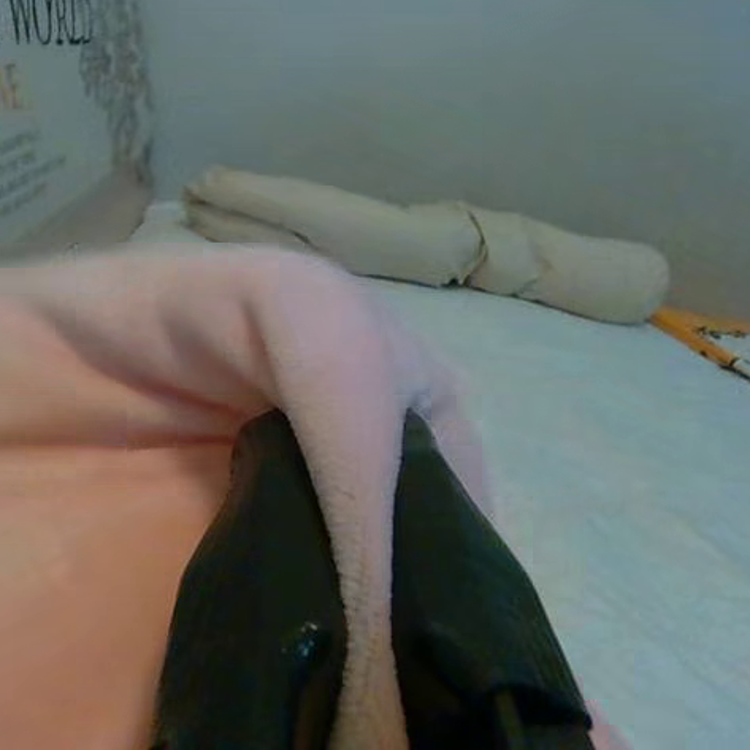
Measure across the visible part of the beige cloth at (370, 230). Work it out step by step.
Actual span: about 84.7 cm
Edge pixels: (186, 195), (667, 288)
Apparent span = sqrt((667 - 186)^2 + (288 - 195)^2) = 490 px
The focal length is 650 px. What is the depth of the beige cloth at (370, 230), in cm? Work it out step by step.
Depth = focal length * actual span / apparent span = 650 * 84.7 / 490 = 112.4 cm
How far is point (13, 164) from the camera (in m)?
0.66
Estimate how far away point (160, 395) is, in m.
0.11
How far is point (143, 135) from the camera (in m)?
1.15
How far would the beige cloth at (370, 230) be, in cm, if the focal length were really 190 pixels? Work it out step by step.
Depth = focal length * actual span / apparent span = 190 * 84.7 / 490 = 32.8 cm
